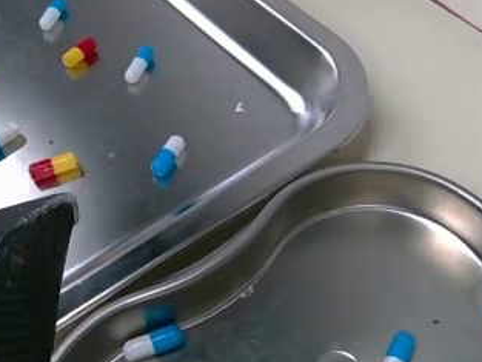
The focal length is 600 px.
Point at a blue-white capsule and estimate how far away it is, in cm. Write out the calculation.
Pixel: (162, 339)
Endpoints: (124, 355), (184, 332)
Span in pixels = √((184 - 124)² + (355 - 332)²) = 64 px
Actual span ≈ 2.1 cm
Distance = focal length × actual span / span in pixels = 600 × 2.1 / 64 = 19.7 cm
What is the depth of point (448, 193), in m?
0.215
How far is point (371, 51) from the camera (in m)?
0.286
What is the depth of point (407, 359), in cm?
19.4
